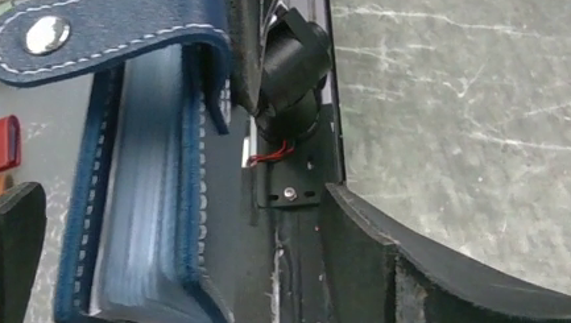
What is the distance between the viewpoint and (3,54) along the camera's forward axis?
10.2 cm

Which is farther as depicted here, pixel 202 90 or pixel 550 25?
pixel 550 25

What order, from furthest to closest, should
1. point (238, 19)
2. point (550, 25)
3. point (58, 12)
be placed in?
point (550, 25)
point (238, 19)
point (58, 12)

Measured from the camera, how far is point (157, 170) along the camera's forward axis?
0.108 m

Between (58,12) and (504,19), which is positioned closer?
(58,12)

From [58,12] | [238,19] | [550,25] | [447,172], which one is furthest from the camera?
[550,25]

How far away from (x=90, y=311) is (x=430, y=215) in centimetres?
46.2

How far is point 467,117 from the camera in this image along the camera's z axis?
1.898 feet

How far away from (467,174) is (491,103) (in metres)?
0.081

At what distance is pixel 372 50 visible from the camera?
2.104ft

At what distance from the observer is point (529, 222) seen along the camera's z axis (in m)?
0.519

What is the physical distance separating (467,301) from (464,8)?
62.3 centimetres

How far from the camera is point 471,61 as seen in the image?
2.000 ft

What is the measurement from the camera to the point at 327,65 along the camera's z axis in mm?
508

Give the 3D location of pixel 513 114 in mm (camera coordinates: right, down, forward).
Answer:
(212, -46, 571)

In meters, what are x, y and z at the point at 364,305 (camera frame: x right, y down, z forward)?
(0.014, 0.027, 0.112)

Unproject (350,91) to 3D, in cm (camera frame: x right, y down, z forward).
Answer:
(6.6, -7.5, 62.0)

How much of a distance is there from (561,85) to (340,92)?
0.674ft

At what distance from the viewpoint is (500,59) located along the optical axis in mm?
602

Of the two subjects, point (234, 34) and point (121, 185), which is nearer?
point (121, 185)

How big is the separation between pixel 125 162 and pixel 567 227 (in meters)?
0.481

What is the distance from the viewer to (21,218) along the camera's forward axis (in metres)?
0.123

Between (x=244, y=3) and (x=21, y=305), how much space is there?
0.307 feet
